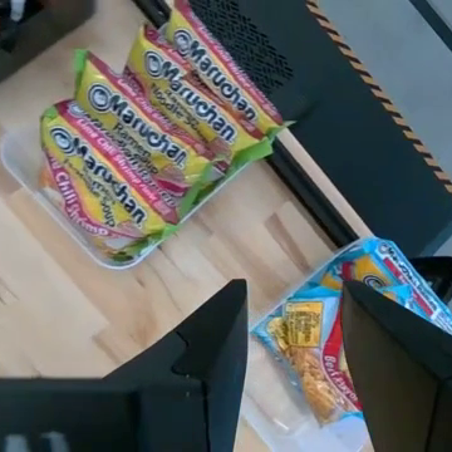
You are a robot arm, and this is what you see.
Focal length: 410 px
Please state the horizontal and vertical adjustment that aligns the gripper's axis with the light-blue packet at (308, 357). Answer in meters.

right: 0.032 and down: 0.173

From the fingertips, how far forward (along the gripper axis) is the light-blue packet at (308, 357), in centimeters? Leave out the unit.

19.6

